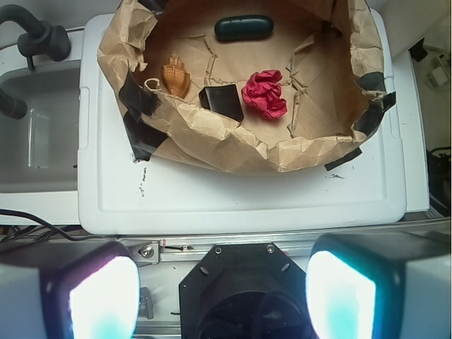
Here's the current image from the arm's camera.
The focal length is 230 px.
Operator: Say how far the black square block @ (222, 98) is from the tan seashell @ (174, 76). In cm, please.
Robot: 6.5 cm
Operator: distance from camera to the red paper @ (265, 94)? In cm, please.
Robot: 26.3 cm
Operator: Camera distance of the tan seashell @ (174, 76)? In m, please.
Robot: 0.278 m
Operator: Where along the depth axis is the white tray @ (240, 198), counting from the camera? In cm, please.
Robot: 28.4 cm
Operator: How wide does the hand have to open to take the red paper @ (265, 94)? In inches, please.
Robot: 1.7 in
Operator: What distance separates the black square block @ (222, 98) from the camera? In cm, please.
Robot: 27.2 cm
